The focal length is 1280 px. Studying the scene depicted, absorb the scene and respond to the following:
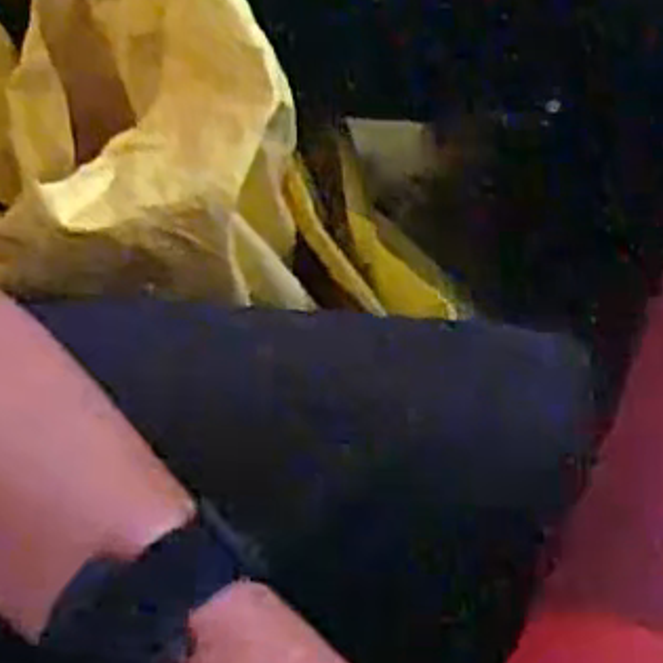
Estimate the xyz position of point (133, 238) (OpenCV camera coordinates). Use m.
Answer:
(-0.076, -0.037, 0.512)

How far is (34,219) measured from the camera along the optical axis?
0.516 m

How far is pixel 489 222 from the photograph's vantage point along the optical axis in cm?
67.6

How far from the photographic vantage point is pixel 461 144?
647 mm

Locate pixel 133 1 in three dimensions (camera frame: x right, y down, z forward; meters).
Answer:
(-0.089, -0.150, 0.582)

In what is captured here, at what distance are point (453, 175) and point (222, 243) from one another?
19.2 centimetres

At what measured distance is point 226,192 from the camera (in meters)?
0.492

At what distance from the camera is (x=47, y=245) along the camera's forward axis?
0.518 m

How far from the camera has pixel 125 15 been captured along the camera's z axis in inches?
23.24

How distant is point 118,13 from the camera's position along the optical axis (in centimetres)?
59.2

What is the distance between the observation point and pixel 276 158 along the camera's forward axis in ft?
1.693

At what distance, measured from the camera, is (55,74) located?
63.0 cm

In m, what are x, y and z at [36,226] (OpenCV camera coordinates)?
(-0.114, -0.042, 0.516)

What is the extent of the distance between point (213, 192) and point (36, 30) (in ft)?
0.614
